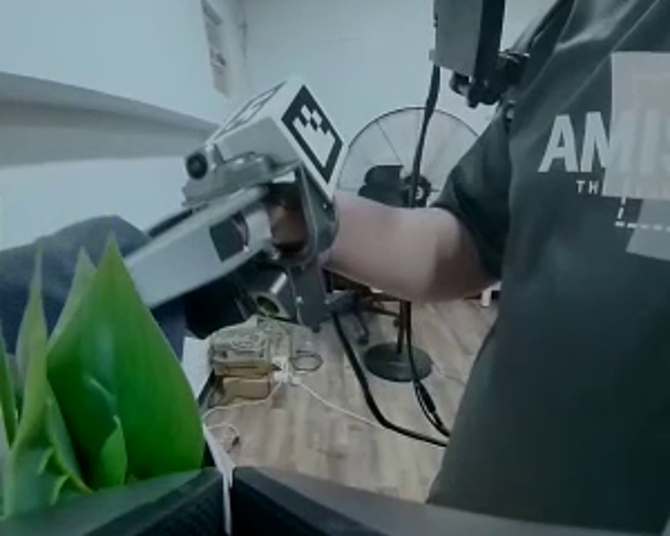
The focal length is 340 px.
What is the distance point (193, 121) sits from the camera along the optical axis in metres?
1.455

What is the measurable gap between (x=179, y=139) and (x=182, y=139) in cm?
1.9

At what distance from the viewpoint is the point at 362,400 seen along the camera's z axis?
72.62 inches

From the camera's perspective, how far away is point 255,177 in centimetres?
19.4

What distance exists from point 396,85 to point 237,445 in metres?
2.597

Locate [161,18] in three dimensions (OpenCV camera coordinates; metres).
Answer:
(-0.587, -0.998, 1.052)

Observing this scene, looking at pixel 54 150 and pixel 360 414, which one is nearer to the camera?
pixel 54 150

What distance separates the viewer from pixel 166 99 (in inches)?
42.19

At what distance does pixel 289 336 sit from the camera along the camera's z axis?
224.1 centimetres

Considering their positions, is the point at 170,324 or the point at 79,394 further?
the point at 170,324

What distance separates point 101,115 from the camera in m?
0.889

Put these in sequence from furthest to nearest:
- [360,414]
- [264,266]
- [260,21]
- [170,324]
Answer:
[260,21]
[360,414]
[264,266]
[170,324]

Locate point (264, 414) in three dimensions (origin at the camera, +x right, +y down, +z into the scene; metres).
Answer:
(-0.342, 0.774, 1.655)

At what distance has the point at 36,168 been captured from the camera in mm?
609

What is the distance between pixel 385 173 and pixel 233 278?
7.690 feet

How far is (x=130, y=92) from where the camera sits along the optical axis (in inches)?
32.62

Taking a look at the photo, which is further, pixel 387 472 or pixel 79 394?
pixel 387 472

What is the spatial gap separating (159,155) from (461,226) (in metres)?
1.343

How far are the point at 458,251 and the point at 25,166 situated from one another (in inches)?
35.41

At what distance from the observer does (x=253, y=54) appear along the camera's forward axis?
241.9 cm

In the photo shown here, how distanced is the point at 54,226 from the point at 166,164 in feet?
2.531

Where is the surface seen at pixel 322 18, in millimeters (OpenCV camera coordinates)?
(17, -1894, 2365)

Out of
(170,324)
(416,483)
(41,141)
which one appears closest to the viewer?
(170,324)
